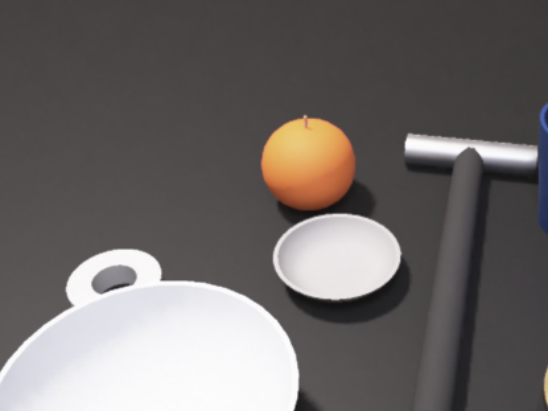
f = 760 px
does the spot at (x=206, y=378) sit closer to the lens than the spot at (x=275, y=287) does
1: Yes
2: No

1

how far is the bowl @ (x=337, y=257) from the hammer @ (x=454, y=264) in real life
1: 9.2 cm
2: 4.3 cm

1

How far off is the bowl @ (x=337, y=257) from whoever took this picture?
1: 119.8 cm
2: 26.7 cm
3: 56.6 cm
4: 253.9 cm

3

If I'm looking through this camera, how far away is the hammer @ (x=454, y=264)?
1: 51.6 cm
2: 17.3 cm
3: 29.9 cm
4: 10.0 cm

1

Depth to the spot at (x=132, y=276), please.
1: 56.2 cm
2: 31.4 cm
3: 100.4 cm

1

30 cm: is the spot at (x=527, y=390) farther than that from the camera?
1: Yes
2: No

1

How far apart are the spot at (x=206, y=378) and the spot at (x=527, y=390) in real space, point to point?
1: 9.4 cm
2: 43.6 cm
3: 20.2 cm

3

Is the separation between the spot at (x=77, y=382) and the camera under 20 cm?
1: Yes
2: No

2

